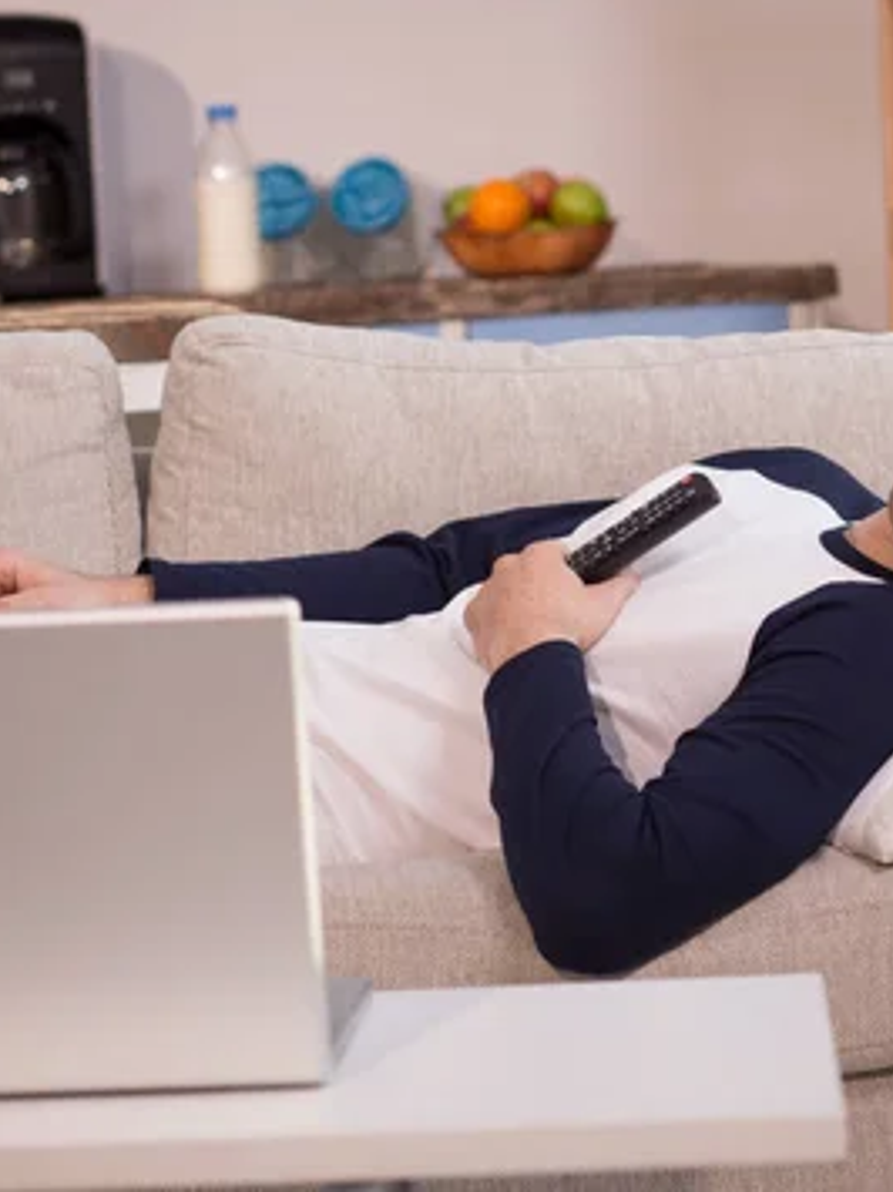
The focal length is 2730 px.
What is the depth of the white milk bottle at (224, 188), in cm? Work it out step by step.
Opposite edges: (224, 102), (232, 296)
Physical size ≈ 28.1 cm
Size in the image = sqrt((232 - 224)^2 + (296 - 102)^2) = 194 px
Depth = focal length * physical size / size in the image = 2730 * 28.1 / 194 = 395.4 cm
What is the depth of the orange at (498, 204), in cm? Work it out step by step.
Opposite edges: (465, 211), (532, 211)
Physical size ≈ 9.6 cm
Size in the image = 532 - 465 = 67 px
Depth = focal length * physical size / size in the image = 2730 * 9.6 / 67 = 391.2 cm
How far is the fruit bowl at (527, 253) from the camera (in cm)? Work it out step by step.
Opposite edges: (438, 241), (614, 235)
Physical size ≈ 25.4 cm
Size in the image = sqrt((614 - 438)^2 + (241 - 235)^2) = 176 px
Depth = focal length * physical size / size in the image = 2730 * 25.4 / 176 = 394.0 cm
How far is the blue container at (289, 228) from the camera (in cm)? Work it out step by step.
Opposite edges: (286, 162), (294, 281)
Physical size ≈ 18.0 cm
Size in the image = sqrt((294 - 286)^2 + (281 - 162)^2) = 119 px
Depth = focal length * physical size / size in the image = 2730 * 18.0 / 119 = 412.9 cm
